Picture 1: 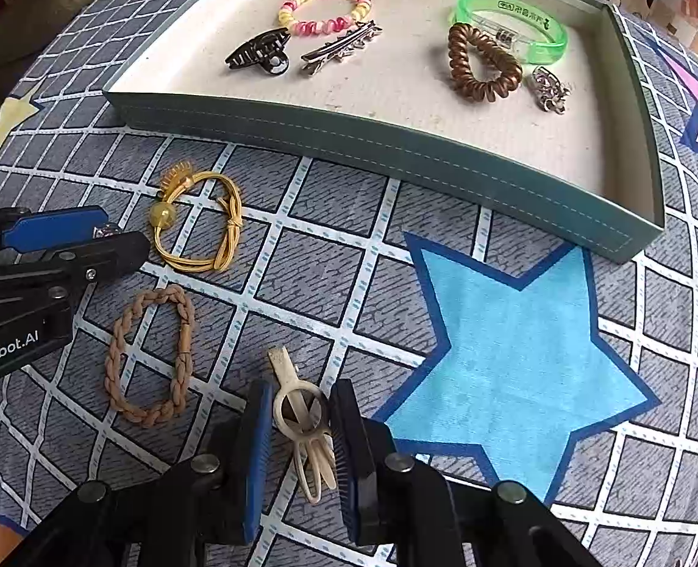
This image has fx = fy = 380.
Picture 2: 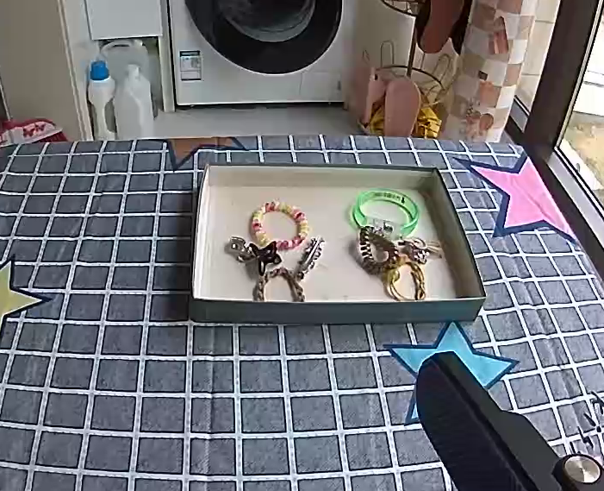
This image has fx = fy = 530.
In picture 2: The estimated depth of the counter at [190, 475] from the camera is 393 millimetres.
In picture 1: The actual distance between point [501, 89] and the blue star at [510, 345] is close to 120 millimetres.
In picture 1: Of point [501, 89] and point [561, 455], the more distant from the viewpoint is point [501, 89].
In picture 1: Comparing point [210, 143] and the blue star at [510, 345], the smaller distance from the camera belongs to the blue star at [510, 345].
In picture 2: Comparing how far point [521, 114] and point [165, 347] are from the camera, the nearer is point [165, 347].
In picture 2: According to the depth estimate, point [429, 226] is 625 millimetres from the camera.
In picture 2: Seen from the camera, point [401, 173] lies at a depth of 656 millimetres.
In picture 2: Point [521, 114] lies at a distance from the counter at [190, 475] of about 1525 millimetres.
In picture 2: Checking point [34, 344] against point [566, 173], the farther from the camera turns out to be point [566, 173].
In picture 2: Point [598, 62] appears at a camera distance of 1229 millimetres.
